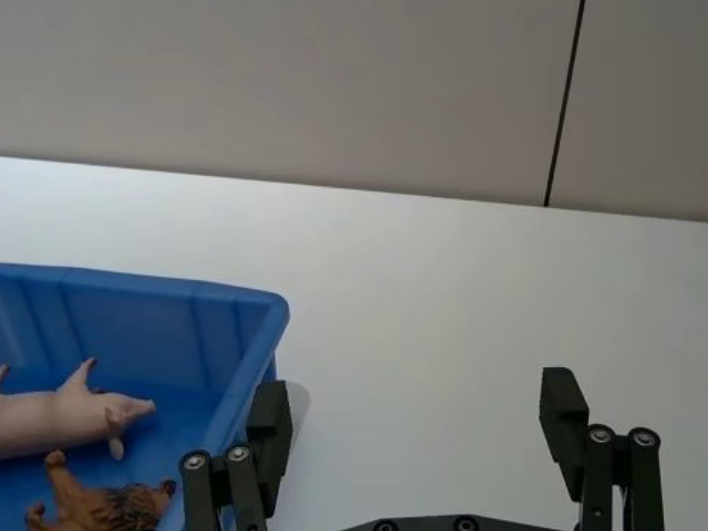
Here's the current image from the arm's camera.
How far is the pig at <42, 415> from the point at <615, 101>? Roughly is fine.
45 cm
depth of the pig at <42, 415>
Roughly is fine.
31 cm
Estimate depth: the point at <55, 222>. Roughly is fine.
52 cm
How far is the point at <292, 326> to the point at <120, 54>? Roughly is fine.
31 cm
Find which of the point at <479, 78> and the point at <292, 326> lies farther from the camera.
The point at <479, 78>
